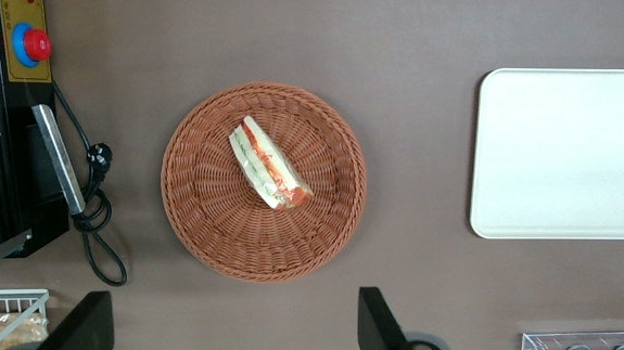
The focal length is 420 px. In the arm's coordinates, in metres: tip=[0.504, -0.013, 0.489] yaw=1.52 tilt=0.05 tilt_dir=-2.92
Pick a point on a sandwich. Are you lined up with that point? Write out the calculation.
Sandwich: pixel (269, 165)
Spot straight below the gripper: (283, 156)
Gap right in the picture ~ -0.019 m
Gap up in the picture ~ -0.010 m
Picture right, in the arm's axes = (cos(yaw), sin(yaw)) = (cos(1.52), sin(1.52)) = (0.051, 0.999)
Picture up, in the arm's axes = (-sin(yaw), cos(yaw)) = (-0.999, 0.051)
Move = gap right * picture right + gap up * picture up = -0.019 * (0.051, 0.999) + (-0.010) * (-0.999, 0.051) = (0.009, -0.019) m
Target = tip + move = (0.504, -0.013) + (0.009, -0.019) = (0.513, -0.032) m
Length of the move = sqrt(0.009**2 + (-0.019)**2) = 0.021 m
Lined up (within 0.02 m)? 0.021 >= 0.02, so no
